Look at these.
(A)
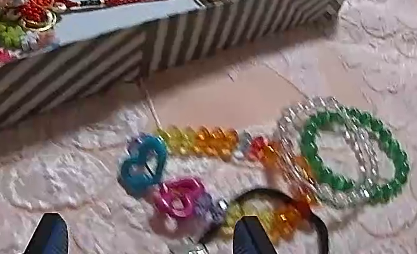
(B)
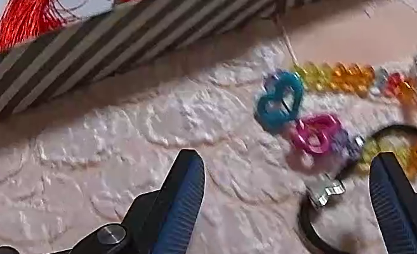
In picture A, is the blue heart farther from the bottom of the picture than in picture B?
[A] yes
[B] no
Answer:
[B] no
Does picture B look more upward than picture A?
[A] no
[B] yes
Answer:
[A] no
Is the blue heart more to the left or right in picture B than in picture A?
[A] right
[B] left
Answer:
[A] right
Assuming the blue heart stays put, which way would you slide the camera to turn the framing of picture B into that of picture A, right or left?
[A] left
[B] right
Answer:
[B] right
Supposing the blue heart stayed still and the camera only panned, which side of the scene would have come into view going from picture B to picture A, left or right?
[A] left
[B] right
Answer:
[B] right
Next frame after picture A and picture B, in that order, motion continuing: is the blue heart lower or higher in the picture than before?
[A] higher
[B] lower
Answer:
[A] higher
